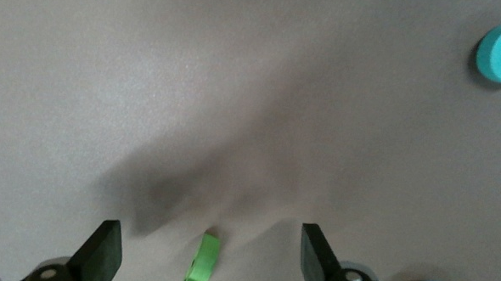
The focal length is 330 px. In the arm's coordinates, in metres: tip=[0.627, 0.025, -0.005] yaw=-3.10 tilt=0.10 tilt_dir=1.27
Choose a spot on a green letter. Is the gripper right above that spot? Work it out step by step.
Green letter: at (199, 272)
Going straight down, the gripper lands at: (211, 240)
Offset right in the picture ≈ -0.003 m
Offset up in the picture ≈ -0.004 m
Picture right, in the arm's axes = (cos(yaw), sin(yaw)) = (cos(-3.10), sin(-3.10)) = (-0.999, -0.042)
Picture up, in the arm's axes = (-sin(yaw), cos(yaw)) = (0.042, -0.999)
Move = offset right · picture right + offset up · picture up = -0.003 · (-0.999, -0.042) + (-0.004) · (0.042, -0.999) = (0.003, 0.004) m
Target = tip + move = (0.627, 0.025) + (0.003, 0.004) = (0.630, 0.029) m
Length of the move = √(0.003² + 0.004²) = 0.005 m
Lined up (within 0.02 m)? 0.005 < 0.02, so yes
